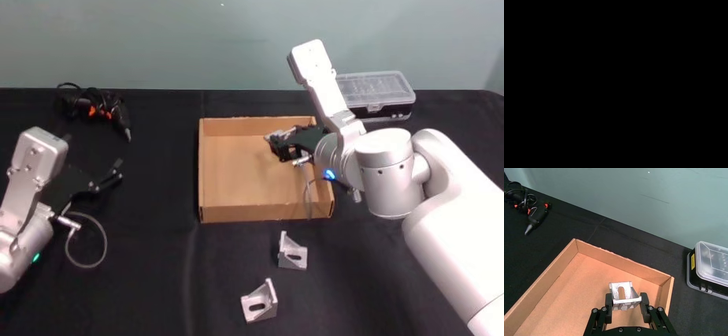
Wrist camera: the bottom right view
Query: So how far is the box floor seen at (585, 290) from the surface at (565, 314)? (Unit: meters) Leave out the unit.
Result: 0.05
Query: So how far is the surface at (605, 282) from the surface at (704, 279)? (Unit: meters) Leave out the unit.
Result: 0.18
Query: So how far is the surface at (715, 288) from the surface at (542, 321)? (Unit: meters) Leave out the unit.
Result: 0.30
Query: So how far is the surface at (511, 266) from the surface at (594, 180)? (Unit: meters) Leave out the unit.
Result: 0.53
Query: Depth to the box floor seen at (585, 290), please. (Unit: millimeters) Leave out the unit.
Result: 248
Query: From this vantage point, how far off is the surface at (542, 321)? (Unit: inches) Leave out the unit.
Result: 8
